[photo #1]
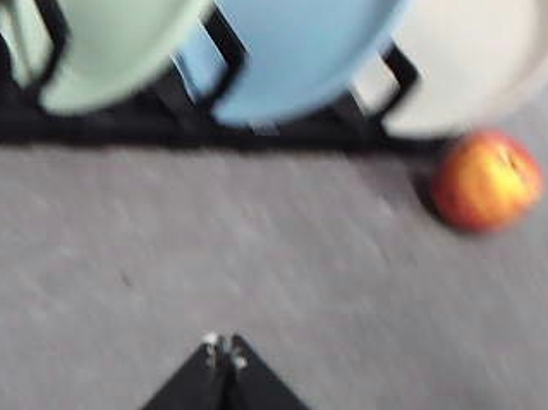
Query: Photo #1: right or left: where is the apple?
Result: Right.
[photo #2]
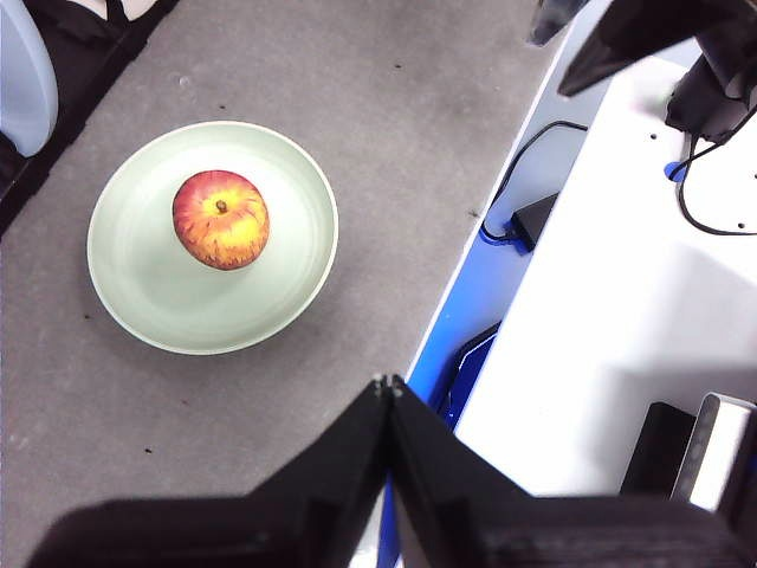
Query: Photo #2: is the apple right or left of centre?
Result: Left.
